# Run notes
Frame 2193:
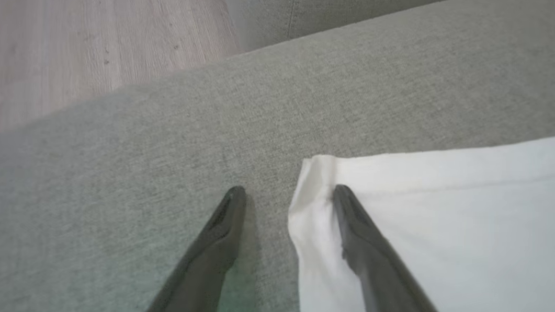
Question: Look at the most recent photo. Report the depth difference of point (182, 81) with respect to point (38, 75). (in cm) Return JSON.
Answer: {"result_cm": -43.9}

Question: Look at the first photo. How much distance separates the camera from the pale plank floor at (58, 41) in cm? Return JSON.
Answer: {"result_cm": 63.0}

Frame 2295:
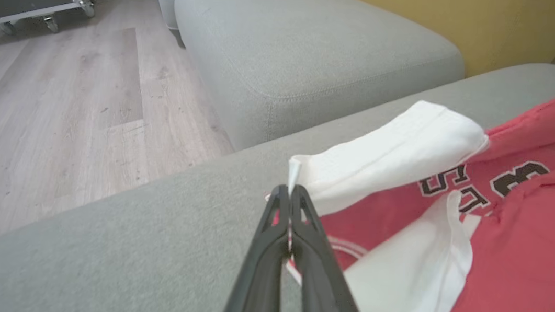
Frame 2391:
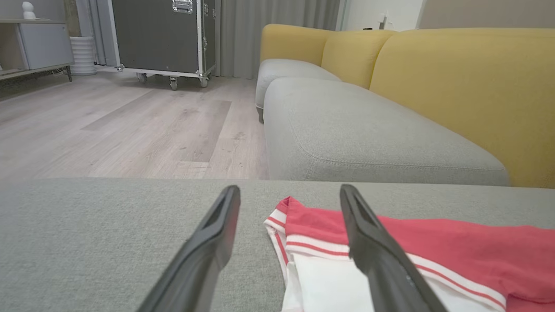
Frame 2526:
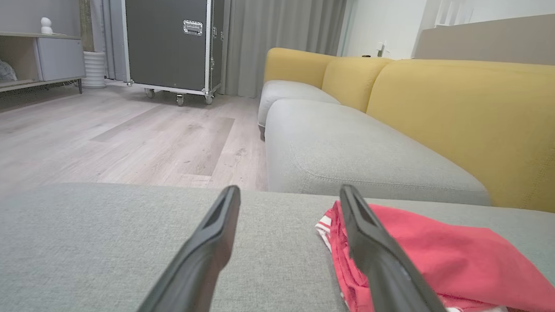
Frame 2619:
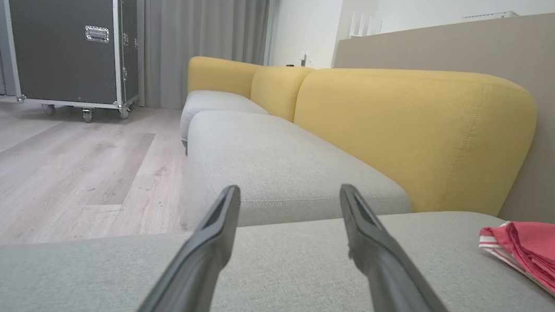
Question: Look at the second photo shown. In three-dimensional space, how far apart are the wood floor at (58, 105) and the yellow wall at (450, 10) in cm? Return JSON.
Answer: {"result_cm": 149.0}

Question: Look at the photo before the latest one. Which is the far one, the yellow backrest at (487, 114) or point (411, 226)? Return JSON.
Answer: {"result": "yellow backrest at (487, 114)"}

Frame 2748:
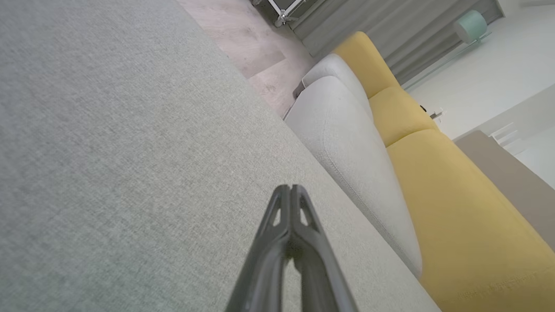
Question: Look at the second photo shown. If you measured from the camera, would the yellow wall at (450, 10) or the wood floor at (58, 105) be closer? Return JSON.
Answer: {"result": "yellow wall"}

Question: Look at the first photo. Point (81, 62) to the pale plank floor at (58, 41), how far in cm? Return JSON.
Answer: {"result_cm": 9.8}

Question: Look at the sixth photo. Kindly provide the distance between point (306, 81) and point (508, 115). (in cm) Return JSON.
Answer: {"result_cm": 136.7}

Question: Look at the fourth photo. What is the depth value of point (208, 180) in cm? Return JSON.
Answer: {"result_cm": 118.5}

